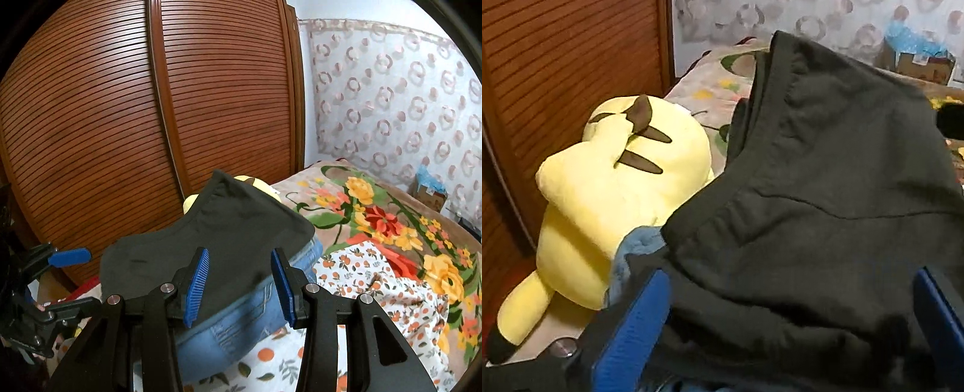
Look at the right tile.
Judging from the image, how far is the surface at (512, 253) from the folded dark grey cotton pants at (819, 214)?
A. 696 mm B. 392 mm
A
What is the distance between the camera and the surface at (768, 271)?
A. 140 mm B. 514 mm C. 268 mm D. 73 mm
A
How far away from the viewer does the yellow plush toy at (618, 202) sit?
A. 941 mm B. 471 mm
B
